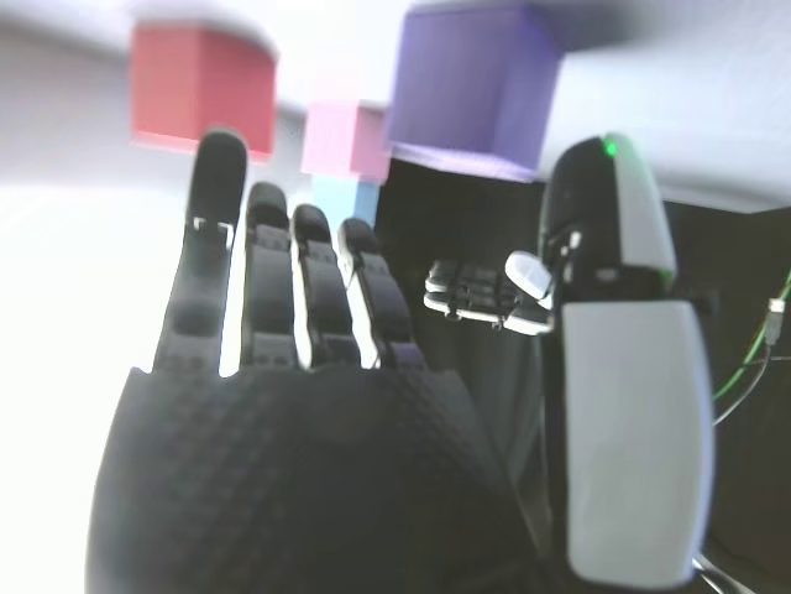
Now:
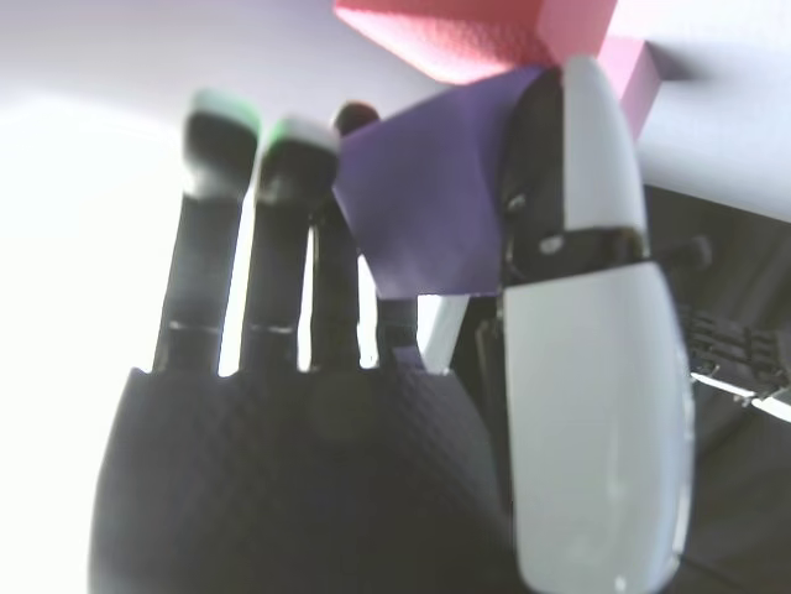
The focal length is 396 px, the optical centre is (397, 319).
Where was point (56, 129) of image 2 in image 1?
[17, 200]
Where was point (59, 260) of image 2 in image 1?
[29, 283]
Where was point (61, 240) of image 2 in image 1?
[29, 270]
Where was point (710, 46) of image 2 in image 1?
[376, 103]
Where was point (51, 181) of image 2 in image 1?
[18, 233]
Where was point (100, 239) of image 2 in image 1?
[55, 267]
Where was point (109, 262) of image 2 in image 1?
[63, 282]
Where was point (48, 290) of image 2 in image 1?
[24, 304]
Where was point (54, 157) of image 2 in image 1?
[18, 218]
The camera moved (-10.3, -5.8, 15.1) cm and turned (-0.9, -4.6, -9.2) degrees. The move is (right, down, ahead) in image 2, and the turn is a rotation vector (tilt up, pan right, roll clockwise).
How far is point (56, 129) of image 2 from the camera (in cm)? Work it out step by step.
Match in image 1: (17, 200)
Lens distortion: too large to triangulate
Estimated depth ≈ 20.8 cm
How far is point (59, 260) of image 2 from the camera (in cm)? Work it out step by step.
Match in image 1: (29, 283)
Lens distortion: too large to triangulate
Estimated depth ≈ 23.9 cm
